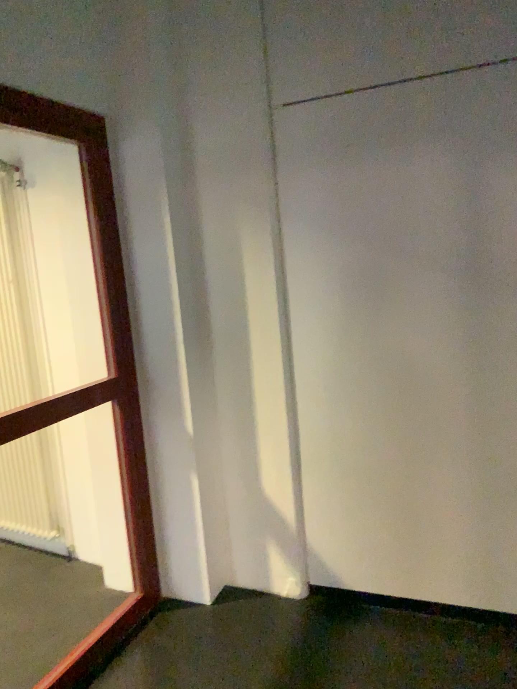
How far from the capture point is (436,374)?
7.35 feet

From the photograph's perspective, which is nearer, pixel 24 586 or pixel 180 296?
pixel 180 296

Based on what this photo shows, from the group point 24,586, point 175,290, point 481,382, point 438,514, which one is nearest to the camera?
point 481,382

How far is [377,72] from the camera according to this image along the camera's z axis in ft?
7.07

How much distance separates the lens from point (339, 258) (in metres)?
2.32

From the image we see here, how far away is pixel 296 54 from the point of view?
2262mm

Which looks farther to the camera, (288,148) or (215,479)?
(215,479)

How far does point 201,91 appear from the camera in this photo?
2.42 meters

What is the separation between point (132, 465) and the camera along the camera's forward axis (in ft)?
8.48

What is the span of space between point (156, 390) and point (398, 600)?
138cm

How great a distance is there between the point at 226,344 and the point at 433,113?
1.24 meters

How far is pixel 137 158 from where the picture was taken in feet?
7.81

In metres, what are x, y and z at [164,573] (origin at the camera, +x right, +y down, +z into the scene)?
(-0.44, 1.11, 2.68)

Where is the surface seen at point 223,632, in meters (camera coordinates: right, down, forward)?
(-0.14, 1.24, 2.39)

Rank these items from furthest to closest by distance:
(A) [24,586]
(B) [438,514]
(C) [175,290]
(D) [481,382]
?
(A) [24,586]
(C) [175,290]
(B) [438,514]
(D) [481,382]

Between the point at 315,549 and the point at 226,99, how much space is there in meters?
1.99

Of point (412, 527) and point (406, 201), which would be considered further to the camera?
point (412, 527)

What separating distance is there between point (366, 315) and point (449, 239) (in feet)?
1.41

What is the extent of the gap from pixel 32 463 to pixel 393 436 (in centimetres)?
199

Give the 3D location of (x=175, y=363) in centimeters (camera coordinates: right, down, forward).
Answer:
(-36, 12, 252)

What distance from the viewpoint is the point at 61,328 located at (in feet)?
9.46

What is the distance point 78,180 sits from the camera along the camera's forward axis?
250 centimetres

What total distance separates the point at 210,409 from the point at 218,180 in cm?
101
